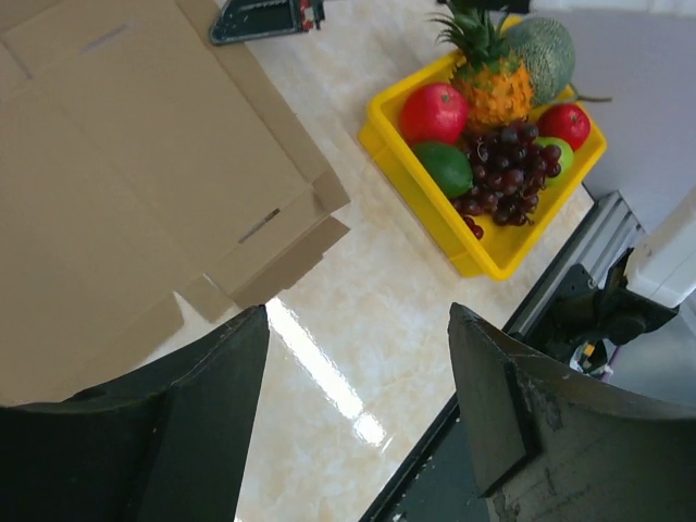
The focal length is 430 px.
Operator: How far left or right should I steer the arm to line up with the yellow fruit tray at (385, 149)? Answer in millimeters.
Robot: right 31 mm
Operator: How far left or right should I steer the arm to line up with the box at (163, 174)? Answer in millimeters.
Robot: left 166 mm
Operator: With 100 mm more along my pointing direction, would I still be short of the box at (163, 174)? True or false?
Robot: true
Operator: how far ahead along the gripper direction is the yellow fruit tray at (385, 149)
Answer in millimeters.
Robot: 320 mm
